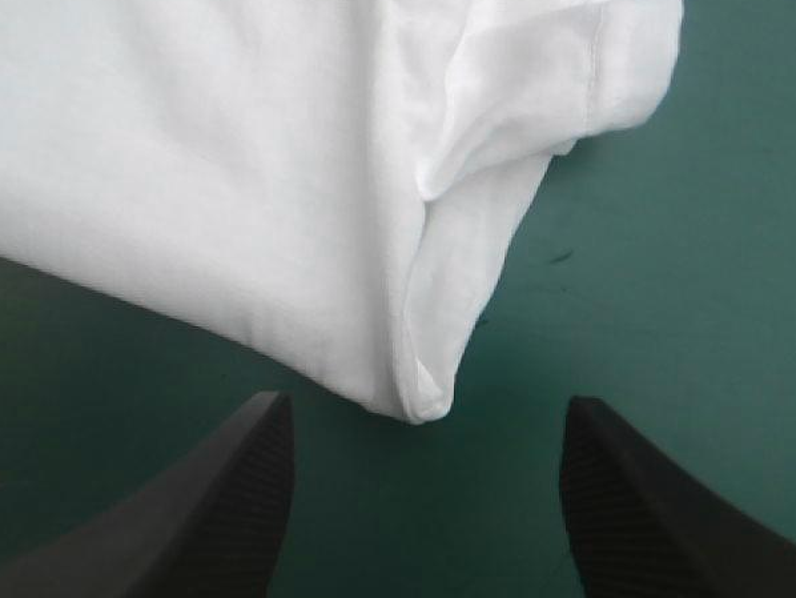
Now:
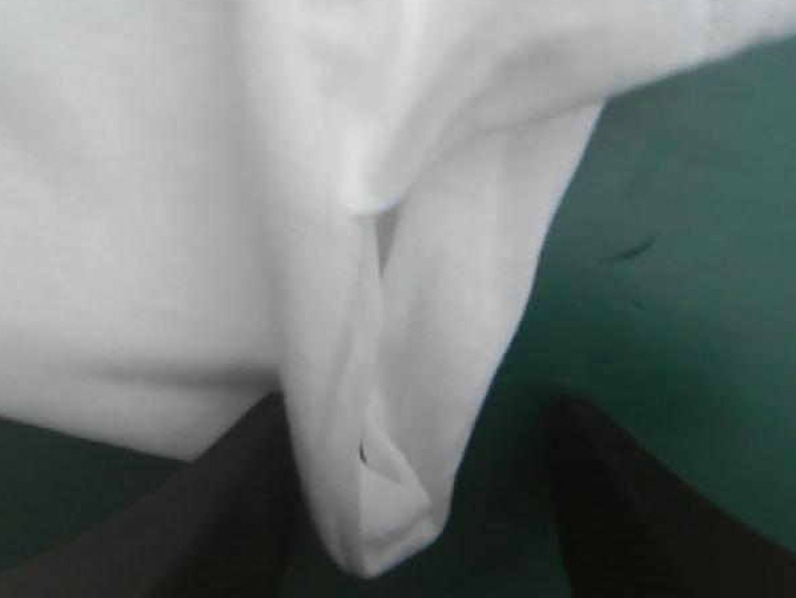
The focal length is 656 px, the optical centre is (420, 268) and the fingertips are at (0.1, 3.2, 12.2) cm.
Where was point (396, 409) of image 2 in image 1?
[422, 332]
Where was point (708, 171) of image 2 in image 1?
[604, 214]
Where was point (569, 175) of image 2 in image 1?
[525, 208]
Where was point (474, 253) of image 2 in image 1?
[472, 245]
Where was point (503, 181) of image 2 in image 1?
[490, 203]
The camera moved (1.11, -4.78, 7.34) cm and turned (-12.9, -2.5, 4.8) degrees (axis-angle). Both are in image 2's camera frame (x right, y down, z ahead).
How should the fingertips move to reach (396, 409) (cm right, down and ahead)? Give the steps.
Same point in image 1: (422, 332)
Lens distortion: small
Without the rotation = (422, 332) rotated by (12.9, 2.5, -4.8) degrees = (450, 182)
Parallax in y = 182 − 409 = -227 px
Pixels from centre = 182 − 268 = -86 px
Depth = (focal length × move down − pixels from centre × move ahead) ÷ parallax = (656 × (-4.78) − (-86) × 7.34) ÷ (-227) = (-3135.68 − (-631.24)) ÷ (-227) = -2504.44 ÷ (-227) = 11.0 cm
Right of the camera = (x − centre x) × depth ÷ focal length = (396 − 420) × 11.0 ÷ 656 = -0.4 cm
Down from the camera = (y − centre y) × depth ÷ focal length = (409 − 268) × 11.0 ÷ 656 = 2.4 cm
From the fingertips = (right, down, depth) − fingertips = (-0.4, 2.4, 11.0) − (0.1, 3.2, 12.2) = (-0.5, -0.8, -1.2) cm
Between the fingers? maybe
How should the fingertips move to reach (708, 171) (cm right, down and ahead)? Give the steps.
Same point in image 1: (604, 214)
Lens distortion: small
Without the rotation = (604, 214) rotated by (12.9, 2.5, -4.8) degrees = (633, 40)
Parallax in y = 40 − 171 = -131 px
Pixels from centre = 40 − 268 = -228 px
Depth = (focal length × move down − pixels from centre × move ahead) ÷ parallax = (656 × (-4.78) − (-228) × 7.34) ÷ (-131) = (-3135.68 − (-1673.52)) ÷ (-131) = -1462.16 ÷ (-131) = 11.2 cm
Right of the camera = (x − centre x) × depth ÷ focal length = (708 − 420) × 11.2 ÷ 656 = 4.9 cm
Down from the camera = (y − centre y) × depth ÷ focal length = (171 − 268) × 11.2 ÷ 656 = -1.7 cm
From the fingertips = (right, down, depth) − fingertips = (4.9, -1.7, 11.2) − (0.1, 3.2, 12.2) = (4.8, -4.9, -1.0) cm
Between the fingers? no
